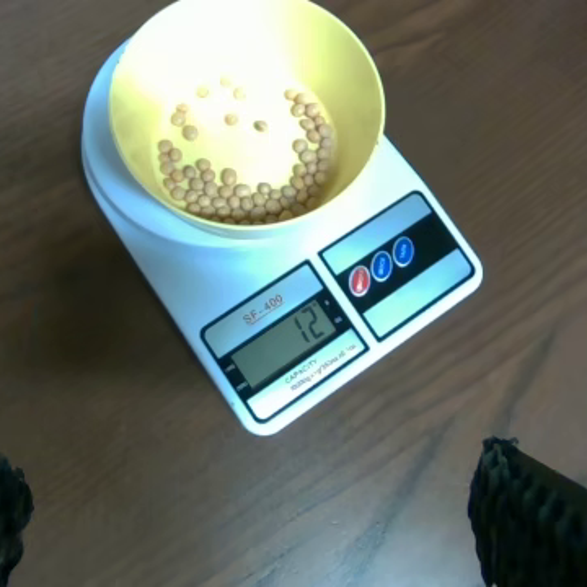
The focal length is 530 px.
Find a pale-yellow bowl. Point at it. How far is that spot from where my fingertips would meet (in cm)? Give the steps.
Where the fingertips would meet: at (245, 481), depth: about 9.5 cm
Pale-yellow bowl: at (273, 46), depth: about 26.6 cm
Ahead = object depth - fingertip depth = 26.6 - 9.5 = 17.1 cm
Right of the fingertips: about 1.2 cm
Down from the fingertips: about -15.9 cm
Straight-line distance = sqrt(ahead^2 + right^2 + down^2) = sqrt(17.1^2 + 1.2^2 + (-15.9)^2) = 23.4 cm
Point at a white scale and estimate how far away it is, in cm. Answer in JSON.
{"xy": [295, 307], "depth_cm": 26.8}
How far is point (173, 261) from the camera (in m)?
0.269
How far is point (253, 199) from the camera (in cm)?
26.0
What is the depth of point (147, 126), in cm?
25.7
